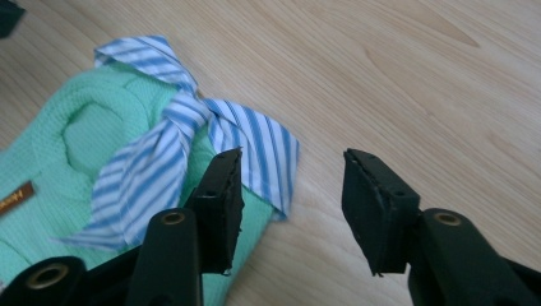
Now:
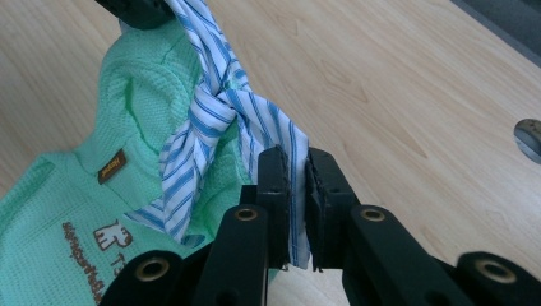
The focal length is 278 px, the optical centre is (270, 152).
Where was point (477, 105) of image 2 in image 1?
out of view
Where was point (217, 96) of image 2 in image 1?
moved
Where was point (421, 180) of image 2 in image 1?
[475, 74]
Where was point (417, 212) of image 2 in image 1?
[477, 114]
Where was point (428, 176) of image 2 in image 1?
[482, 68]
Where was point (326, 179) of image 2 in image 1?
on the gripper
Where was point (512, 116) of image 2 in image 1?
out of view
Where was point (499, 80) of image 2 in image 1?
out of view
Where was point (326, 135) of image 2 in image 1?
[339, 44]
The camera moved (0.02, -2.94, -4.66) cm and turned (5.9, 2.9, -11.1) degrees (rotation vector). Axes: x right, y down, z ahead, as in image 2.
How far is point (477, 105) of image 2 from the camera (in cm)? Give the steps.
In image 1: out of view, so can't triangulate
Depth by eye ≈ 26.8 cm
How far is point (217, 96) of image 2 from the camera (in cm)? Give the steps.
In image 1: it moved, so can't triangulate
Depth by eye ≈ 9.8 cm
